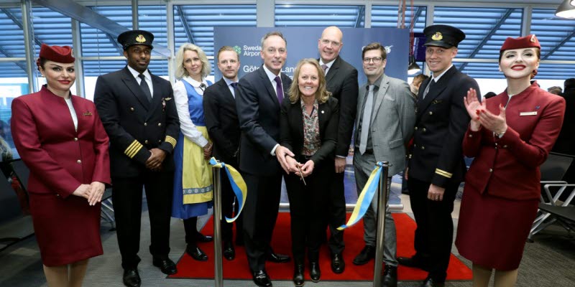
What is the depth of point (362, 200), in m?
1.76
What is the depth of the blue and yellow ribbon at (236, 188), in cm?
191.4
